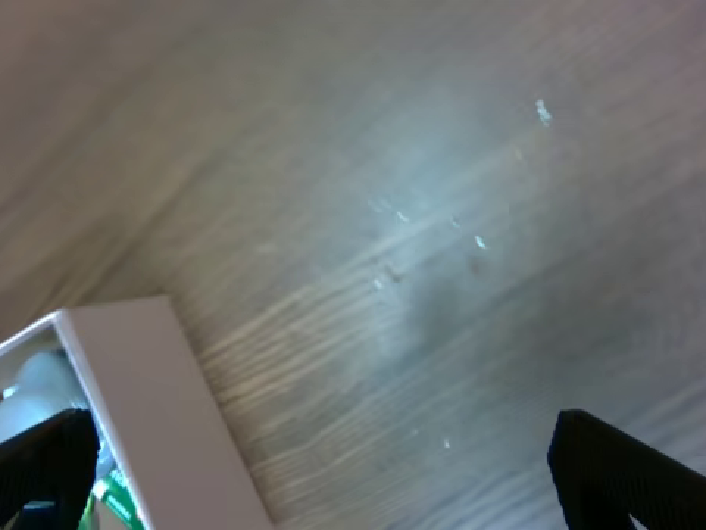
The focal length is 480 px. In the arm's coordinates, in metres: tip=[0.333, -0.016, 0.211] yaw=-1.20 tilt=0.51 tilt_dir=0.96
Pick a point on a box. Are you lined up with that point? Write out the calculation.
Box: pixel (155, 411)
Where the gripper would land: (420, 313)
Error right in the picture ≈ -0.155 m
Error up in the picture ≈ -0.060 m
Picture right, in the arm's axes = (cos(yaw), sin(yaw)) = (cos(-1.20), sin(-1.20)) = (0.362, -0.932)
Picture up, in the arm's axes = (-sin(yaw), cos(yaw)) = (0.932, 0.362)
Move = error right · picture right + error up · picture up = -0.155 · (0.362, -0.932) + (-0.060) · (0.932, 0.362) = (-0.112, 0.123) m
New position = tip + move = (0.333, -0.016) + (-0.112, 0.123) = (0.221, 0.107) m
Distance to move = √((-0.112)² + 0.123²) = 0.166 m
Lined up (within 0.02 m)? 0.166 ≥ 0.02, so no
